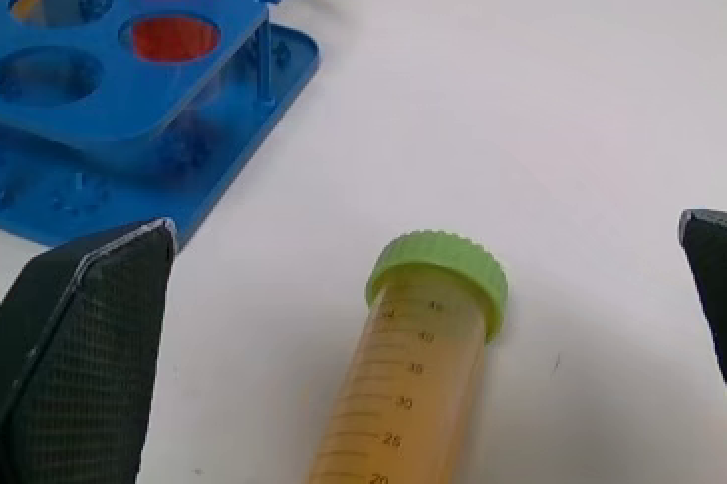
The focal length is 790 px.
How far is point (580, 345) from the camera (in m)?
0.213
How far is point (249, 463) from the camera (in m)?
0.180
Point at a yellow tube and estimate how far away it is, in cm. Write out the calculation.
Position in the image: (403, 393)
Opposite edges: (344, 378), (471, 419)
Apparent size = √((471 - 344)² + (419 - 378)²) = 133 px
Physical size ≈ 3.0 cm
Depth = focal length · physical size / apparent size = 790 · 3.0 / 133 = 17.8 cm
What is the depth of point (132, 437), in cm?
8.5
